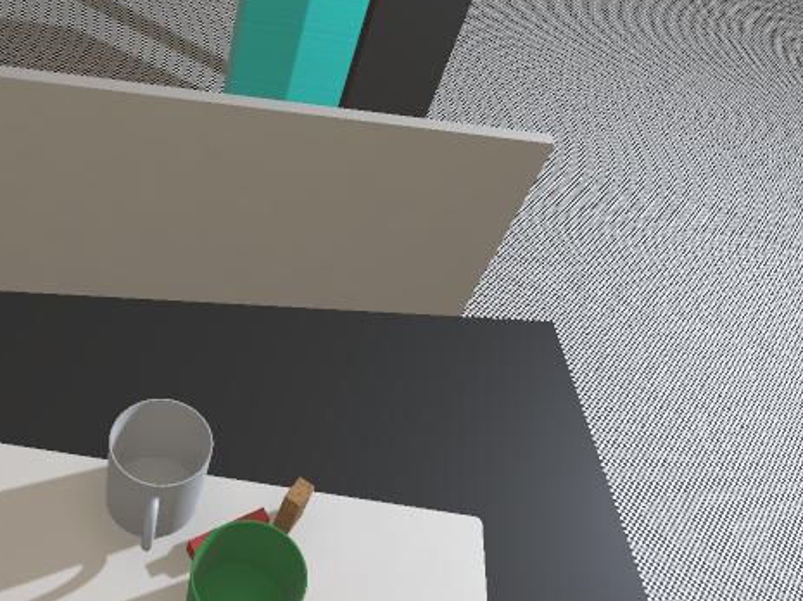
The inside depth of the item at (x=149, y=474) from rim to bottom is 4 in.
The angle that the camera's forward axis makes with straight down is 44 degrees.
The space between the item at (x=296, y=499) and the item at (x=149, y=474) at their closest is 3 in.
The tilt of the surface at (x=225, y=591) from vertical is 90 degrees.
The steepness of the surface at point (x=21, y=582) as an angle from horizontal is 0 degrees.
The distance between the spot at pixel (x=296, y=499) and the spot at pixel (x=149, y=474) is 6 in.
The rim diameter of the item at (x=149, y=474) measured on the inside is 3 in.
